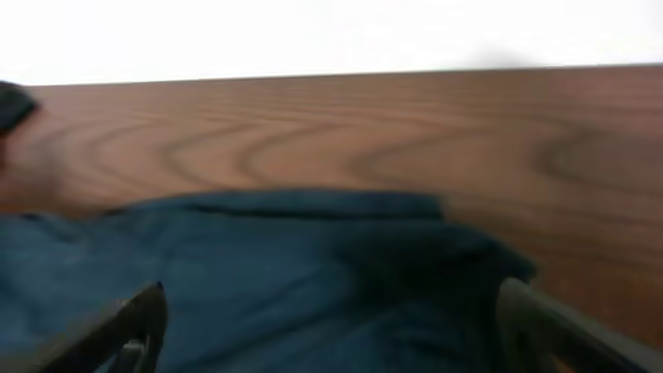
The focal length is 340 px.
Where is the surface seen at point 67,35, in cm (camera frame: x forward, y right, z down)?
(37.8, -29.6, -17.0)

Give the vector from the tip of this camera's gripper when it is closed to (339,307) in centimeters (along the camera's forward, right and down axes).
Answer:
(12.5, 0.7, 4.5)

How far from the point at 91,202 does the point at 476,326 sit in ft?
1.170

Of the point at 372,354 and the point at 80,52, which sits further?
the point at 80,52

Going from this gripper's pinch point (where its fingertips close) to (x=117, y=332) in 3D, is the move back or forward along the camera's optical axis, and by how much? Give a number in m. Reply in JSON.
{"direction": "back", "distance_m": 0.018}

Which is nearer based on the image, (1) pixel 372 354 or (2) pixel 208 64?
(1) pixel 372 354

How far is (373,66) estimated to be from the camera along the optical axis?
312 mm

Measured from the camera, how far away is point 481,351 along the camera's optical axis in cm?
18.7

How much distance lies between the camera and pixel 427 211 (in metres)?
0.236

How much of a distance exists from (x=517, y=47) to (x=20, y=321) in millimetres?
464

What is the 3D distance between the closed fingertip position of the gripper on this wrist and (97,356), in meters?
0.055

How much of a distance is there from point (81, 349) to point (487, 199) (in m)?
0.228

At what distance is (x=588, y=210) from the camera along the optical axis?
0.685ft

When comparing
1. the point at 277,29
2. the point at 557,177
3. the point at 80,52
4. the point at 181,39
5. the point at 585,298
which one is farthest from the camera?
the point at 80,52

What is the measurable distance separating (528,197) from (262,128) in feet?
0.748

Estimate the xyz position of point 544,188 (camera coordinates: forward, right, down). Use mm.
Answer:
(223, 145, 2)

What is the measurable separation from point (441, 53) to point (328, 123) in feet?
0.370

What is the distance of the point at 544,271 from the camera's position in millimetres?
199

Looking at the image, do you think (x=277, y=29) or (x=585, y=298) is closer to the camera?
(x=585, y=298)

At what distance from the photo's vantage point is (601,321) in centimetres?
18.0

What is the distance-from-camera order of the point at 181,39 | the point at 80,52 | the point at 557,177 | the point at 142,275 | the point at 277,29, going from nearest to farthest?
1. the point at 557,177
2. the point at 142,275
3. the point at 277,29
4. the point at 181,39
5. the point at 80,52

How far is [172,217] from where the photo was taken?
11.60 inches

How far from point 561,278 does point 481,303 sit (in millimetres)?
48

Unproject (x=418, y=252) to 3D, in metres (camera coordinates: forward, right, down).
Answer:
(0.224, 0.060, 0.045)

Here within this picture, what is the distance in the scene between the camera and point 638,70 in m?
0.247

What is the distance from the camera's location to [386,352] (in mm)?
199

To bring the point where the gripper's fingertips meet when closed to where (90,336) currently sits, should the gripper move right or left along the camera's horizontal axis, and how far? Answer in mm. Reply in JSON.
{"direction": "left", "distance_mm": 49}
